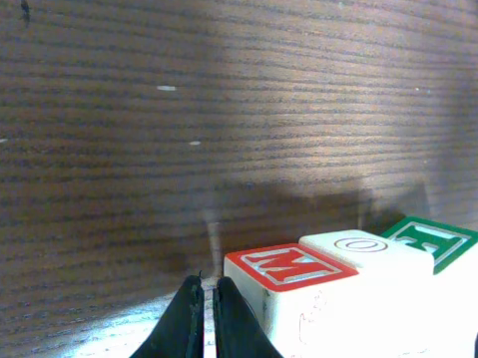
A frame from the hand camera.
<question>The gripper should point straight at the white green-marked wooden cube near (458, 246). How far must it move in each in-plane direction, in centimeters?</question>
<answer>right 8.8 cm and up 0.2 cm</answer>
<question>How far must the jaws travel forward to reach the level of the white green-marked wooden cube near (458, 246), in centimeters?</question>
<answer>1.9 cm</answer>
